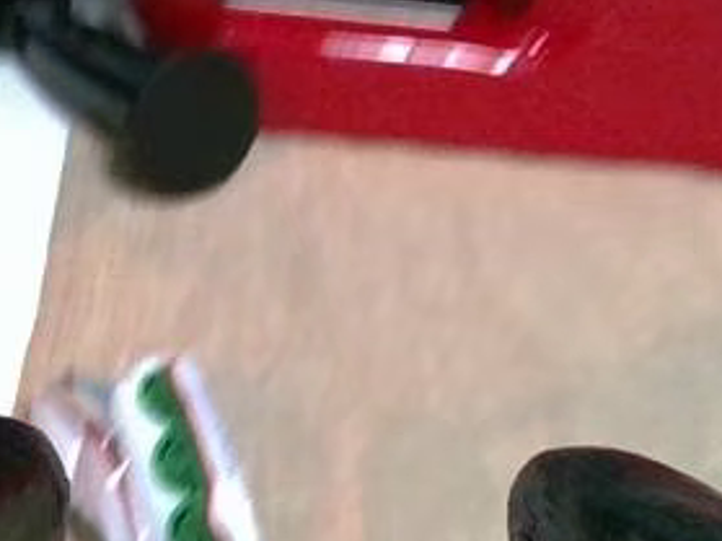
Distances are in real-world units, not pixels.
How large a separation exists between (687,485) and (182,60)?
279mm

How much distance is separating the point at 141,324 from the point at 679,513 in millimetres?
236

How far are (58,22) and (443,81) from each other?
0.459 feet

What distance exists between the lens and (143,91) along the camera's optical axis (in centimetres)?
33.8

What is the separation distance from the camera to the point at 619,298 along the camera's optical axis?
34.0 centimetres

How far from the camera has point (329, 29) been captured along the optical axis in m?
0.380

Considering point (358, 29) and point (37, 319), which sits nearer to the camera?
point (37, 319)

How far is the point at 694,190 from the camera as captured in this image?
39.5cm

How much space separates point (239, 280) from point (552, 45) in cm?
13.8

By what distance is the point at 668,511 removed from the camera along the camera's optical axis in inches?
3.16

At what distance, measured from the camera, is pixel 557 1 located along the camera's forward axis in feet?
1.210

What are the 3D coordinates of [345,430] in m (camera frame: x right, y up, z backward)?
(-0.004, -0.043, -0.277)

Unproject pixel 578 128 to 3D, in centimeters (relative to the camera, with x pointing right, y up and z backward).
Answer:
(7.4, 4.8, -38.8)

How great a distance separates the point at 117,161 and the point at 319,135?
7.4 centimetres

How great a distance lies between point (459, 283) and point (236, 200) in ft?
0.259

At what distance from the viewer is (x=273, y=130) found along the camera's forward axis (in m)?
0.385

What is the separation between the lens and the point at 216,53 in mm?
345

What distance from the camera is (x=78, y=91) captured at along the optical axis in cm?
36.2

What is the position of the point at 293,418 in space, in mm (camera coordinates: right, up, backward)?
(-18, -39, -278)
